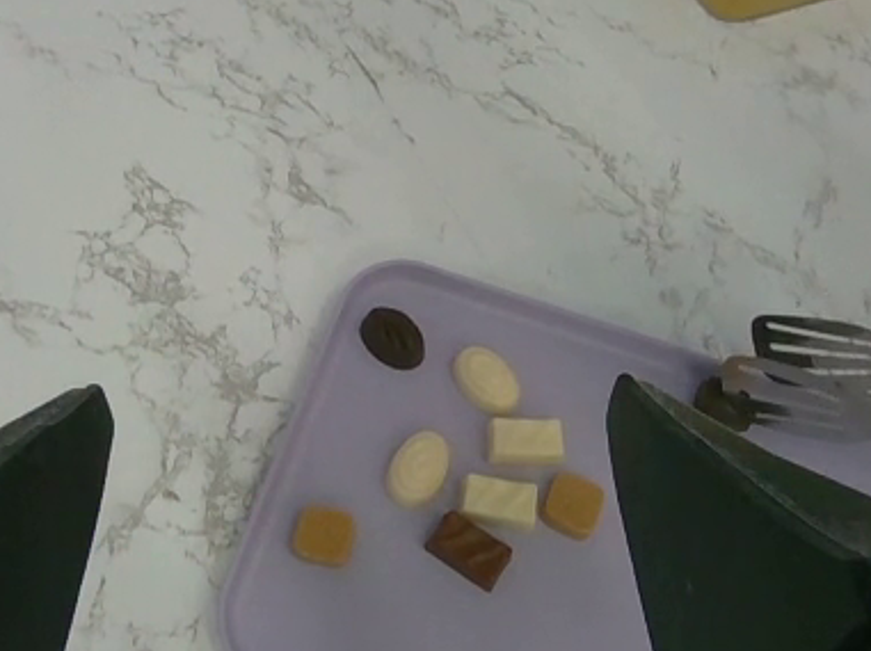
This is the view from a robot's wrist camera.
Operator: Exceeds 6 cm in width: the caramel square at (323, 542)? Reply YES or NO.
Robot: NO
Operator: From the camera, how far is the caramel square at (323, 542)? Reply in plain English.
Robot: I'd estimate 40.0 cm.
